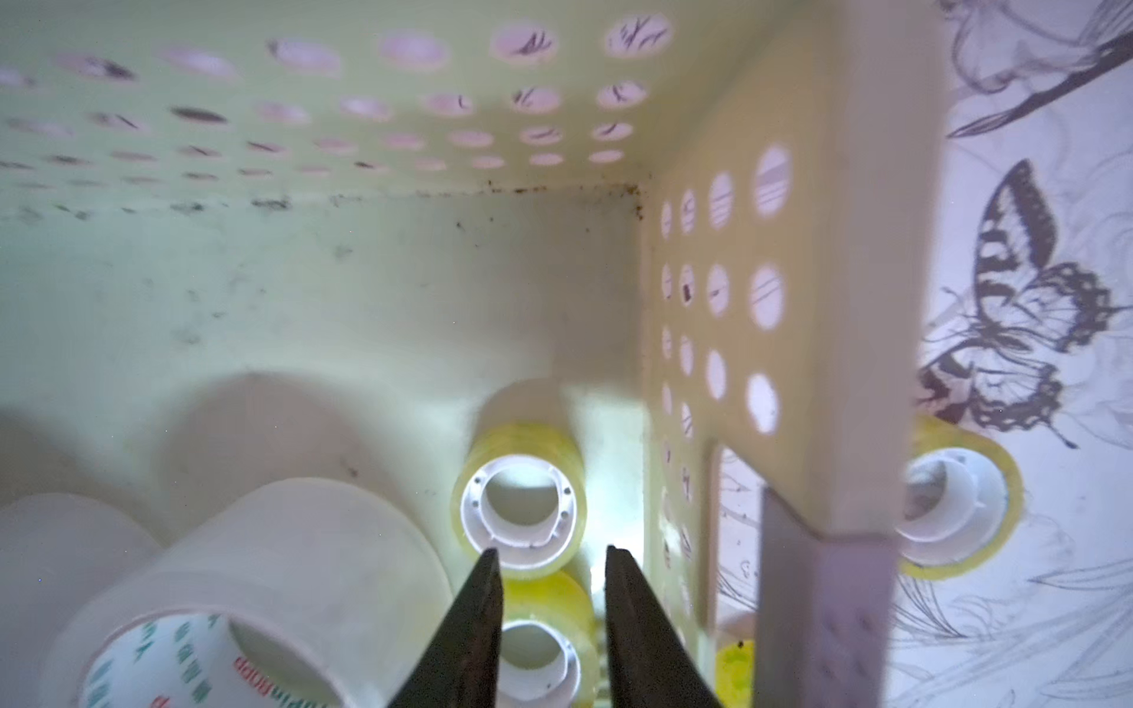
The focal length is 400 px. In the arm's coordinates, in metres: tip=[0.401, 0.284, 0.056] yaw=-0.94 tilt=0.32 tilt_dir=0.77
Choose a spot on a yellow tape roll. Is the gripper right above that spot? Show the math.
Yellow tape roll: at (529, 448)
Going straight down, the gripper lands at: (562, 506)
Error right in the picture ≈ -0.010 m
Error up in the picture ≈ 0.017 m
Picture right, in the arm's axes = (cos(yaw), sin(yaw)) = (cos(-0.94), sin(-0.94)) = (0.590, -0.808)
Picture up, in the arm's axes = (-sin(yaw), cos(yaw)) = (0.808, 0.590)
Move = error right * picture right + error up * picture up = -0.010 * (0.590, -0.808) + 0.017 * (0.808, 0.590) = (0.008, 0.018) m
Goal = tip + move = (0.401, 0.284) + (0.008, 0.018) = (0.409, 0.302) m
Distance to move = sqrt(0.008^2 + 0.018^2) = 0.01970 m
Lined up (within 0.02 m)? 0.01970 < 0.02, so yes
